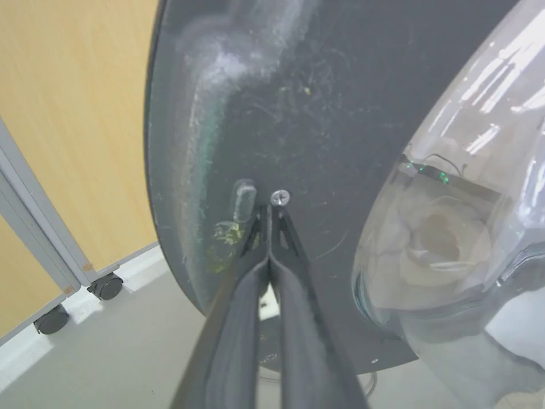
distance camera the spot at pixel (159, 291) 703 millimetres.
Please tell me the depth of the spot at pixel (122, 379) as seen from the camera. 541 millimetres.
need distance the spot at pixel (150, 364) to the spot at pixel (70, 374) 165 millimetres.
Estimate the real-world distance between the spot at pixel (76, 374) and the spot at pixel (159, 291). 227 millimetres.
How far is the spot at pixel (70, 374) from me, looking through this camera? 554 millimetres.
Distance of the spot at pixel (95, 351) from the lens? 588 millimetres.
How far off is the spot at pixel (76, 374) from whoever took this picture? 555 millimetres.
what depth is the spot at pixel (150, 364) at 563 millimetres.
